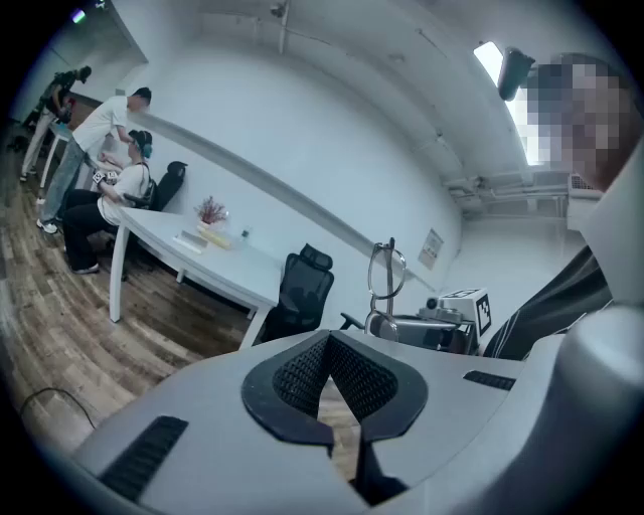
> Report the depth value at the spot at pixel (x=369, y=339). A rough figure will do.
0.1m.
> Compute the depth of the spot at pixel (x=263, y=242) in camera coordinates. A rough figure will do.
1.5m.
> Of the spot at pixel (x=357, y=157) and the spot at pixel (x=381, y=351), which sits deeper in the scene?
The spot at pixel (x=357, y=157).
> What is the true 3D distance from the spot at pixel (x=263, y=242) to the spot at pixel (x=357, y=157)? A rough figure will do.
1.4m.
> Estimate the true distance between the spot at pixel (x=295, y=242) and the spot at pixel (x=381, y=351). A rough figure will do.
1.6m.
> Is the spot at pixel (x=295, y=242) less than 1.1m out from the lens? Yes or no?
No.
